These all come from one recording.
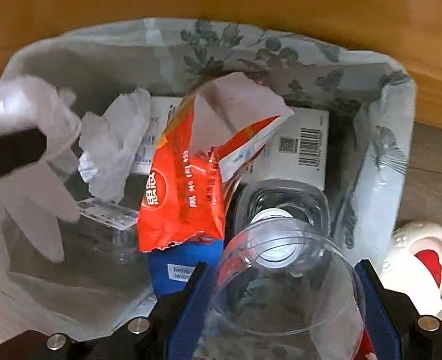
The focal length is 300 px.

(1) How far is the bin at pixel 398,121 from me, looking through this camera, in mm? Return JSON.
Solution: {"estimate_mm": 133}
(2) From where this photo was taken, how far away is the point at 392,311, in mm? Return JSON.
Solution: {"estimate_mm": 72}
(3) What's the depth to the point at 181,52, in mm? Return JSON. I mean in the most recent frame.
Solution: {"estimate_mm": 178}
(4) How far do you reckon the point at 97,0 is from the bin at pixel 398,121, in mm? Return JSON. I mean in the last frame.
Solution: {"estimate_mm": 181}
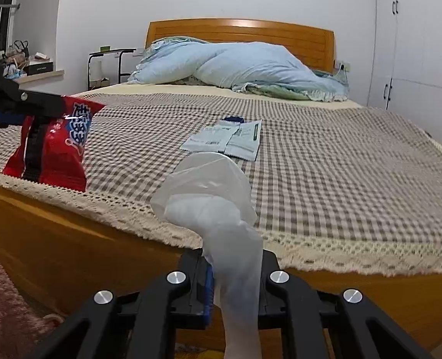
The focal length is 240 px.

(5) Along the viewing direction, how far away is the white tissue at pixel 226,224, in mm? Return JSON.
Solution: {"estimate_mm": 90}
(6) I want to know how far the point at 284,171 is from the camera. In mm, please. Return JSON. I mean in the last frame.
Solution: {"estimate_mm": 334}
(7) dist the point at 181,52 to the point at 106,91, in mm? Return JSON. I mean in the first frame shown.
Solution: {"estimate_mm": 107}
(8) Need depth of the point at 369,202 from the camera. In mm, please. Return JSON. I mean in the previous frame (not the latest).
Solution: {"estimate_mm": 137}
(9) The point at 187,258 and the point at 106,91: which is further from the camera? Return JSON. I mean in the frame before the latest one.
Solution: {"estimate": "point at 106,91"}
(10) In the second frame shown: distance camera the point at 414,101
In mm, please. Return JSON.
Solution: {"estimate_mm": 1108}
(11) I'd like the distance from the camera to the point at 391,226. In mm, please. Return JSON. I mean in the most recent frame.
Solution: {"estimate_mm": 214}
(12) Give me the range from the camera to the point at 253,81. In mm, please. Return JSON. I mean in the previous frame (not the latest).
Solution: {"estimate_mm": 180}
